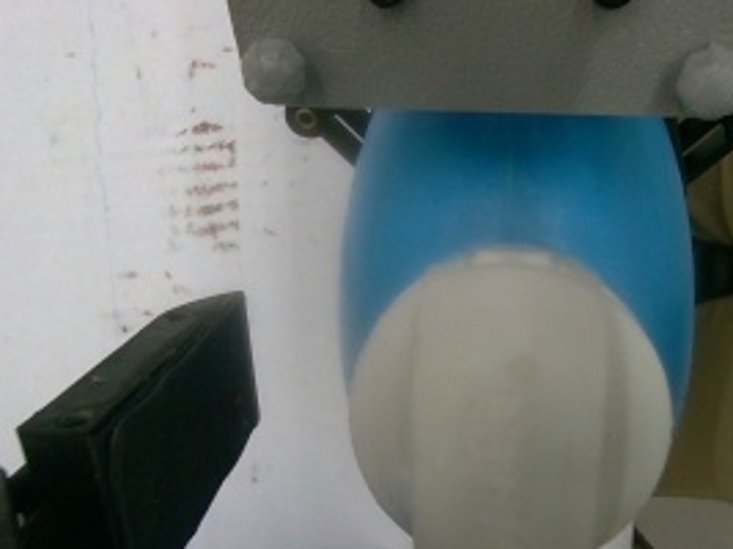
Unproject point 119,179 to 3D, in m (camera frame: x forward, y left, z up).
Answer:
(0.358, 0.137, 0.053)

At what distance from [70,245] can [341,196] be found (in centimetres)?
16.0

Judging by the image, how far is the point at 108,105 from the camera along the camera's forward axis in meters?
0.354

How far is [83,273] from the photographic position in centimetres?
36.7

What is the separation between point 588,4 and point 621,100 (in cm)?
1.2

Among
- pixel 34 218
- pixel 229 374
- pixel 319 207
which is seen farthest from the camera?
pixel 34 218

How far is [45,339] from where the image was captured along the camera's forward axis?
1.230ft

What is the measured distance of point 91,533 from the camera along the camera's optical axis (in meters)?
0.068

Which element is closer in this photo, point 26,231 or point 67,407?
point 67,407

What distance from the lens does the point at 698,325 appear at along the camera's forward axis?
18.37 inches

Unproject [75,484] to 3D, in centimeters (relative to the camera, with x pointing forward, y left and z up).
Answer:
(6.6, 3.0, -2.2)

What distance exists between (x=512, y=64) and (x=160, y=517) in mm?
69

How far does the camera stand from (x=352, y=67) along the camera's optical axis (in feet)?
0.244

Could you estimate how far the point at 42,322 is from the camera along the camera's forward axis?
1.228ft

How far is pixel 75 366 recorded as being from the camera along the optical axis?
37.4 centimetres

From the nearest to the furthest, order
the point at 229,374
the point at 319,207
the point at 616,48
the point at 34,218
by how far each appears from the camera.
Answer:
the point at 616,48
the point at 229,374
the point at 319,207
the point at 34,218

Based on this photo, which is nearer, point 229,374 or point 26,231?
point 229,374

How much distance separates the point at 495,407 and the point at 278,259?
29.0cm

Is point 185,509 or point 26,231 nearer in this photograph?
point 185,509

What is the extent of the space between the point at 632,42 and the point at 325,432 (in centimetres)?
31.5

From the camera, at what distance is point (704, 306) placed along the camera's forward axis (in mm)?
467

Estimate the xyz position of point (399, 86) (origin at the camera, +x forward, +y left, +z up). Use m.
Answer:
(0.074, -0.004, 0.023)

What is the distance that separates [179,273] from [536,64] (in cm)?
31.5
